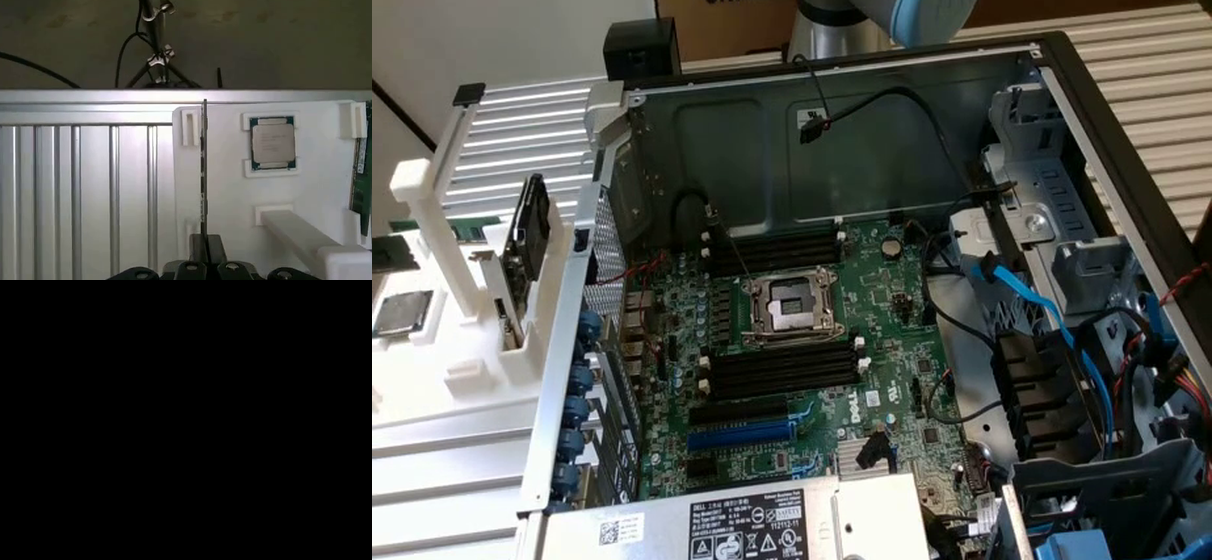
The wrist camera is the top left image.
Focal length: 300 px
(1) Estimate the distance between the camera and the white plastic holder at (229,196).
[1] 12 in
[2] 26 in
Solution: 1
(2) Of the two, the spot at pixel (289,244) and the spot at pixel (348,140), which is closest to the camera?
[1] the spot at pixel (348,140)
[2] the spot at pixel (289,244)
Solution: 2
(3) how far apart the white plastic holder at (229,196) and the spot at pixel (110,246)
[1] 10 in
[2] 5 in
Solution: 2
